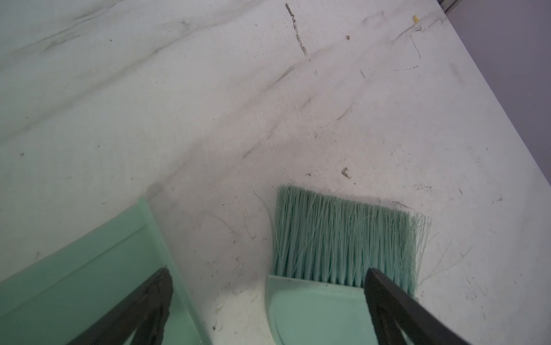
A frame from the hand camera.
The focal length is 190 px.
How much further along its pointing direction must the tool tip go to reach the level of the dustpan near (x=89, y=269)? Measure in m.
0.021 m.
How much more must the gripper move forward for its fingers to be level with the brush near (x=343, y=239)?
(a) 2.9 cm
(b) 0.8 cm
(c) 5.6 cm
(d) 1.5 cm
c
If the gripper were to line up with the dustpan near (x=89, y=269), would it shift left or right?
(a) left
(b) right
a
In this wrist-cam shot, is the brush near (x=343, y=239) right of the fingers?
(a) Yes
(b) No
a
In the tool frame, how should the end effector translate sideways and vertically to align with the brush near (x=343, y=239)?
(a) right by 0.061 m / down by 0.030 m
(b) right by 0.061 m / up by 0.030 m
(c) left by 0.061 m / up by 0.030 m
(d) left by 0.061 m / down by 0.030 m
a
